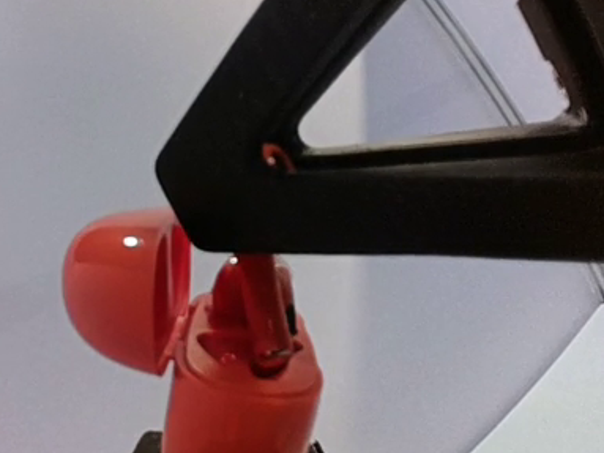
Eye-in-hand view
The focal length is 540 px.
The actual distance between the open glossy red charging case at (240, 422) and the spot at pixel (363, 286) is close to 27 inches.
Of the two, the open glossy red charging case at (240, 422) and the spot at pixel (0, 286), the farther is the spot at pixel (0, 286).
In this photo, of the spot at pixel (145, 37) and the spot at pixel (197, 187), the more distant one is the spot at pixel (145, 37).
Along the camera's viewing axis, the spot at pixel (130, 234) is 3 inches out.
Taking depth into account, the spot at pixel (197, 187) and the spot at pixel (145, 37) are 29 inches apart.
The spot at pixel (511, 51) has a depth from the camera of 35 inches.
